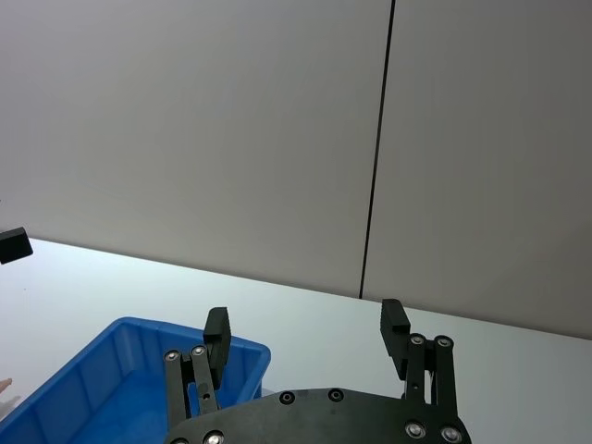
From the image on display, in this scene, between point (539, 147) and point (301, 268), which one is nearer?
point (539, 147)

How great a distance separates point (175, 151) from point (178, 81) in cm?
10.5

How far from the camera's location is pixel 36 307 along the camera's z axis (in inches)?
20.62

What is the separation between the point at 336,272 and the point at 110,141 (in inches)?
16.87

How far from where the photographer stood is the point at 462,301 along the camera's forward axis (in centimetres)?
53.2

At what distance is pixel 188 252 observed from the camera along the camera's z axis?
0.643m

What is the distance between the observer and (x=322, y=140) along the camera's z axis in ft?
1.647

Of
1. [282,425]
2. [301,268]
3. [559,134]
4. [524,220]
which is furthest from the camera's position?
[301,268]

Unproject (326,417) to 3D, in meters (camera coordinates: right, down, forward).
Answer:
(0.010, 0.057, 0.105)

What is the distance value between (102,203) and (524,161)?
0.663 metres

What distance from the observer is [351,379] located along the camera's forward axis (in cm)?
42.1

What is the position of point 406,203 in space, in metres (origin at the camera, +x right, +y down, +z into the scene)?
(0.155, -0.026, 0.502)

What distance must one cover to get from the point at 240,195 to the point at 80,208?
330mm

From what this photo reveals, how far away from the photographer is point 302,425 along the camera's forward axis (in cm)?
10.3

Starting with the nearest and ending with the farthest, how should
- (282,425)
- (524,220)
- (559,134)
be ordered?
(282,425) < (559,134) < (524,220)

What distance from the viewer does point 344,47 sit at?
1.477ft

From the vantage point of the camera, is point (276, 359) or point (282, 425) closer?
point (282, 425)

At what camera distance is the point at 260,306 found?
0.544m

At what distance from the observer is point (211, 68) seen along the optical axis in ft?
1.666

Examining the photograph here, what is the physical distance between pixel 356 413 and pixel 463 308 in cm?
49.4

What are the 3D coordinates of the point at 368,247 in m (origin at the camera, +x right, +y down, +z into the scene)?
(0.111, 0.037, 0.543)

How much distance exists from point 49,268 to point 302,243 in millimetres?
435

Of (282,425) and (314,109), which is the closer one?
(282,425)
